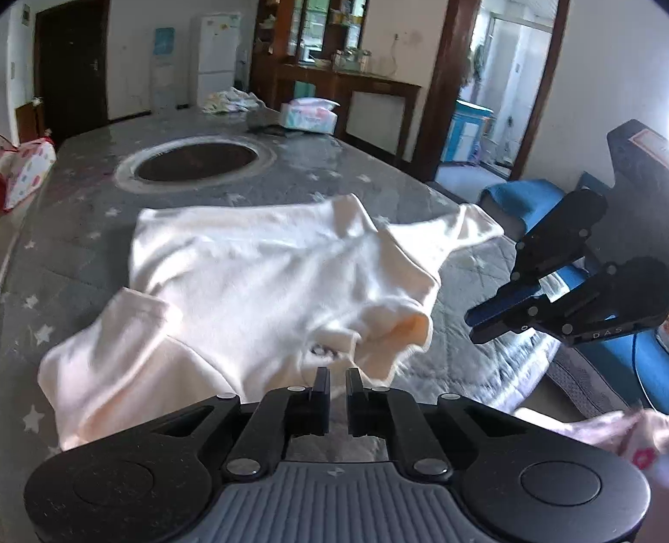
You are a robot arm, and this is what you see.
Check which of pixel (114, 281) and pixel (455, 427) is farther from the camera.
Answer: pixel (114, 281)
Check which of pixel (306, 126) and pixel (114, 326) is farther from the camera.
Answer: pixel (306, 126)
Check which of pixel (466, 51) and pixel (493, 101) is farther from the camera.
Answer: pixel (493, 101)
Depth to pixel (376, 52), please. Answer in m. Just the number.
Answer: 2.196
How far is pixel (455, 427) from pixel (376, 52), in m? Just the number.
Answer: 2.847
